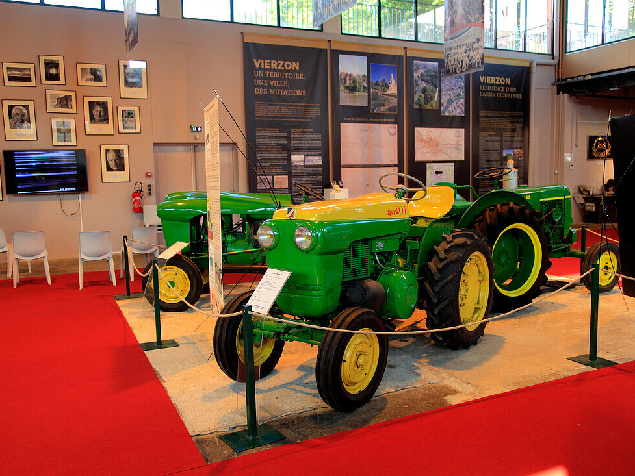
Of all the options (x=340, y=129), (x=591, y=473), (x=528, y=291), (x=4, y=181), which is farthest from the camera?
(x=340, y=129)

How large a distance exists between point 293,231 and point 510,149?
398 inches

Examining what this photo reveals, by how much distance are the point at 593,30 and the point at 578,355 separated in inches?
410

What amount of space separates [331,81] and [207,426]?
8281mm

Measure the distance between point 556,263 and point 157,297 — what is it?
19.4 ft

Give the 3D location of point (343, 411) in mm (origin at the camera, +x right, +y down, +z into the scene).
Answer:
(141, 943, 2775)

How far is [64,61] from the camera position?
8120 millimetres

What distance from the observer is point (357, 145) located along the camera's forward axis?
10.1 metres

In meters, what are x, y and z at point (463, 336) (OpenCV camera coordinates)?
(1.05, 0.71, 3.67)

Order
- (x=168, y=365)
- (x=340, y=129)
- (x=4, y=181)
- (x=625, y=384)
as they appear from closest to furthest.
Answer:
(x=625, y=384) < (x=168, y=365) < (x=4, y=181) < (x=340, y=129)

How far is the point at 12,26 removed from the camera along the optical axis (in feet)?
25.7

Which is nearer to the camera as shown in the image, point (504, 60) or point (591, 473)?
point (591, 473)

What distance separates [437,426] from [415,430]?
0.12m

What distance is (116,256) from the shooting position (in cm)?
849

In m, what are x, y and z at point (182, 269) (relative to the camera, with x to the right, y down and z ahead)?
(-1.37, 0.32, 5.19)

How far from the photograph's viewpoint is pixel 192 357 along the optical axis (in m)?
3.84

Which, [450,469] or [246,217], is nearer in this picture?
[450,469]

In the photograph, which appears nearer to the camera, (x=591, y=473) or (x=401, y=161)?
(x=591, y=473)

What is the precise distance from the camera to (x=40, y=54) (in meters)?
8.01

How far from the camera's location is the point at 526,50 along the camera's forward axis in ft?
38.9

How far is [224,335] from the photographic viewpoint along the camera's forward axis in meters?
3.11

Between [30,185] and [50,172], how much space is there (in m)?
0.36

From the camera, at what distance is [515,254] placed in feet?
16.3
